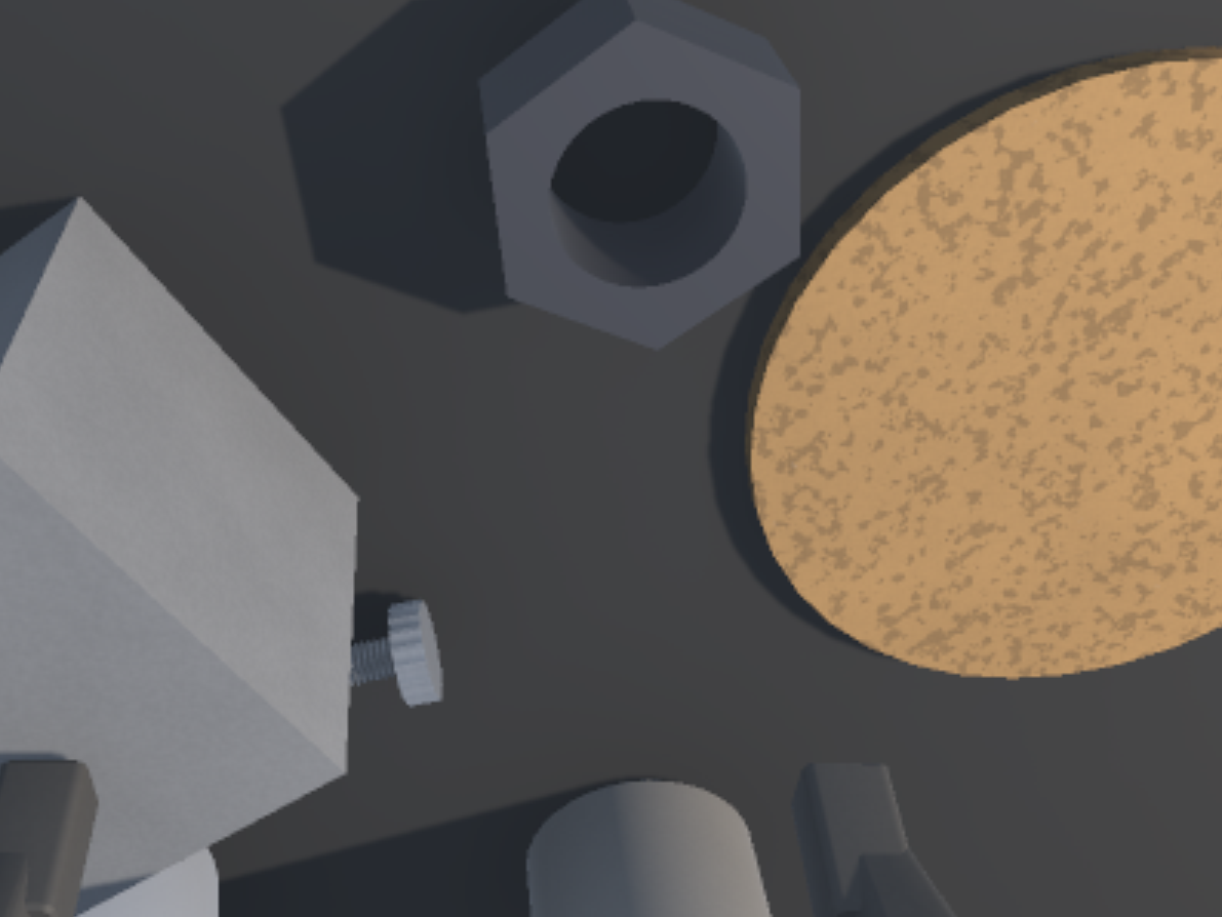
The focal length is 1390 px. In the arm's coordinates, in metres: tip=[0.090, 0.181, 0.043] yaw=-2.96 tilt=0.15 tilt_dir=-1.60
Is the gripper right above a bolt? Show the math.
Bolt: pixel (401, 653)
Spot straight below the gripper: (437, 492)
Gap right in the image ≈ -0.005 m
Gap up in the image ≈ -0.017 m
Image right, in the arm's axes = (cos(yaw), sin(yaw)) = (cos(-2.96), sin(-2.96)) = (-0.984, -0.181)
Image up, in the arm's axes = (-sin(yaw), cos(yaw)) = (0.181, -0.984)
Move = gap right × image right + gap up × image up = -0.005 × (-0.984, -0.181) + (-0.017) × (0.181, -0.984) = (0.002, 0.018) m
Goal = tip + move = (0.090, 0.181) + (0.002, 0.018) = (0.092, 0.199) m
Length of the move = √(0.002² + 0.018²) = 0.018 m
Lined up (within 0.02 m)? 0.018 < 0.02, so yes
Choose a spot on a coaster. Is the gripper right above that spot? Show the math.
Coaster: pixel (1109, 361)
Spot straight below the gripper: (437, 492)
Gap right in the image ≈ 0.084 m
Gap up in the image ≈ 0.022 m
Image right, in the arm's axes = (cos(yaw), sin(yaw)) = (cos(-2.96), sin(-2.96)) = (-0.984, -0.181)
Image up, in the arm's axes = (-sin(yaw), cos(yaw)) = (0.181, -0.984)
Move = gap right × image right + gap up × image up = 0.084 × (-0.984, -0.181) + 0.022 × (0.181, -0.984) = (-0.079, -0.037) m
Goal = tip + move = (0.090, 0.181) + (-0.079, -0.037) = (0.011, 0.144) m
Length of the move = √((-0.079)² + (-0.037)²) = 0.087 m
Lined up (within 0.02 m)? 0.087 ≥ 0.02, so no
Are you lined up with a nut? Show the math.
Nut: pixel (678, 241)
Spot straight below the gripper: (437, 492)
Gap right in the image ≈ 0.027 m
Gap up in the image ≈ 0.041 m
Image right, in the arm's axes = (cos(yaw), sin(yaw)) = (cos(-2.96), sin(-2.96)) = (-0.984, -0.181)
Image up, in the arm's axes = (-sin(yaw), cos(yaw)) = (0.181, -0.984)
Move = gap right × image right + gap up × image up = 0.027 × (-0.984, -0.181) + 0.041 × (0.181, -0.984) = (-0.019, -0.045) m
Goal = tip + move = (0.090, 0.181) + (-0.019, -0.045) = (0.071, 0.136) m
Length of the move = √((-0.019)² + (-0.045)²) = 0.049 m
Lined up (within 0.02 m)? 0.049 ≥ 0.02, so no
